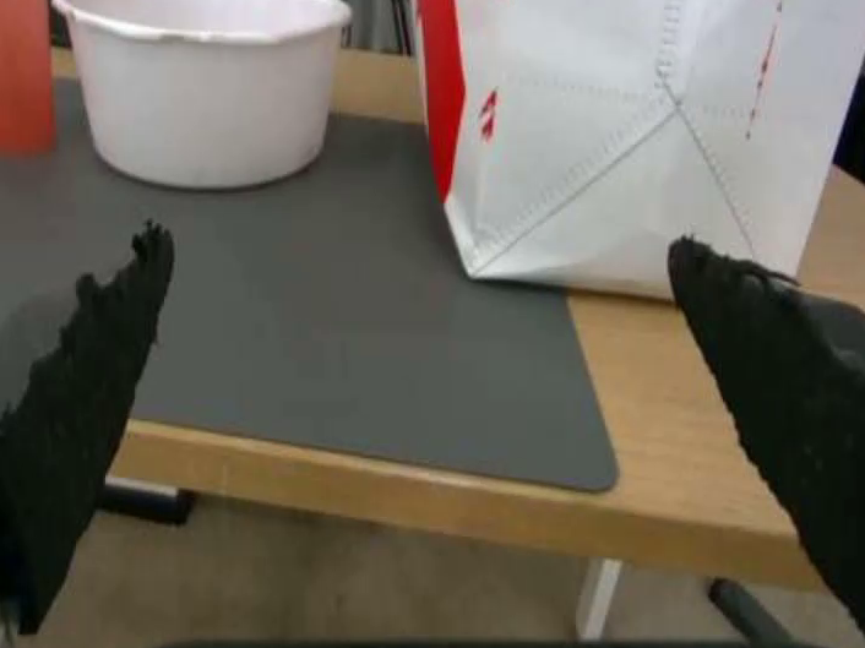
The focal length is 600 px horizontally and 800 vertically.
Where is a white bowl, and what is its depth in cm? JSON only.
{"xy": [205, 70], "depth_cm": 39.6}
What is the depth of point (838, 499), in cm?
8.3
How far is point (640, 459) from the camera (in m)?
0.278
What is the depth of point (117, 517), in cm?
124.0
